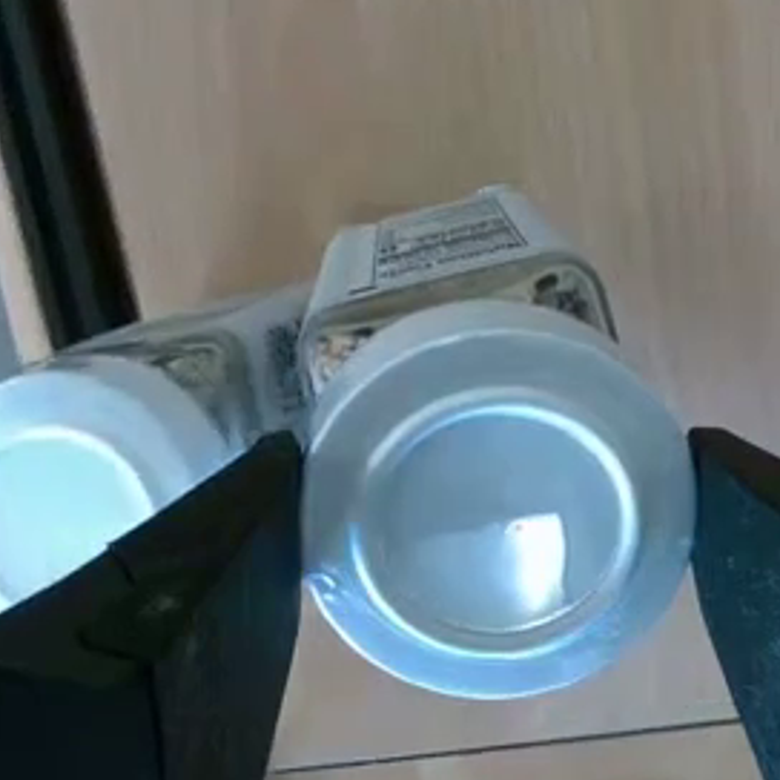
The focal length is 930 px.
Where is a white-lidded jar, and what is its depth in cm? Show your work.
Location: (500, 463)
Endpoints: (360, 346), (644, 629)
Size in the image = sqrt((644 - 360)^2 + (629 - 346)^2) = 401 px
Actual size ≈ 4.3 cm
Distance from the camera = focal length * actual size / size in the image = 930 * 4.3 / 401 = 10.0 cm
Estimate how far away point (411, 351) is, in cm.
9.4
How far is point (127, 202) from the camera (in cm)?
23.4
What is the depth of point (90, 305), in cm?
26.3
